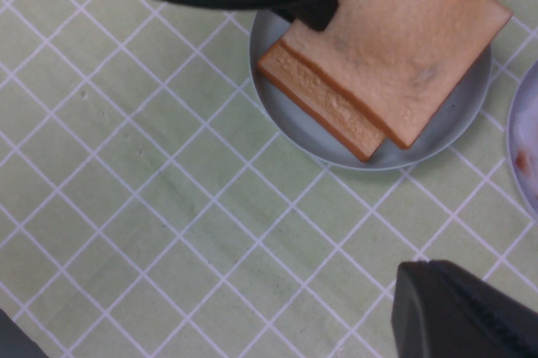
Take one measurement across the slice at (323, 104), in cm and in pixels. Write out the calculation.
Physical size ≈ 11.2 cm
Edges: (265, 53), (375, 149)
Apparent size = sqrt((375 - 265)^2 + (149 - 53)^2) = 146 px
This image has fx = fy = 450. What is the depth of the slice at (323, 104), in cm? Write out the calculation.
Depth = focal length * physical size / apparent size = 450 * 11.2 / 146 = 34.5 cm
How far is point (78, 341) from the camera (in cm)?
34.3
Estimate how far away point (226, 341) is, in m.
0.34
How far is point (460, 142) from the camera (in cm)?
36.1
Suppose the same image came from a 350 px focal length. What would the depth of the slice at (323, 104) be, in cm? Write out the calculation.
Depth = focal length * physical size / apparent size = 350 * 11.2 / 146 = 26.8 cm
